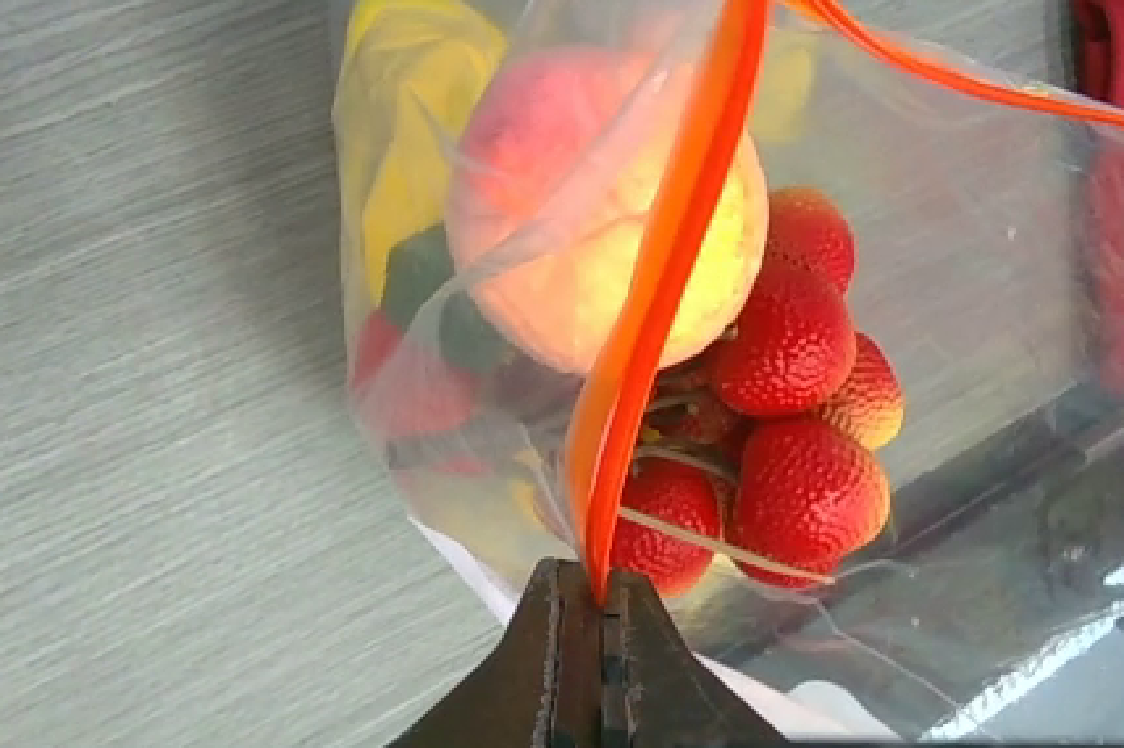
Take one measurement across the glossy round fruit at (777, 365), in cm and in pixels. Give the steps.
True span ≈ 3.8 cm
Edges: (746, 414), (828, 286)
Apparent span = √((828 − 746)² + (414 − 286)²) = 152 px
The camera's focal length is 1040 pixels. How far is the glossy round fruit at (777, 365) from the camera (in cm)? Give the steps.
Depth = focal length × true span / apparent span = 1040 × 3.8 / 152 = 26.0 cm
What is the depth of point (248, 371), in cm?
33.0
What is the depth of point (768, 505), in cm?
25.5
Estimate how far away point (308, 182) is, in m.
0.324
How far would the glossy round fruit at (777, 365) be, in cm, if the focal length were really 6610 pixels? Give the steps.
Depth = focal length × true span / apparent span = 6610 × 3.8 / 152 = 165.2 cm
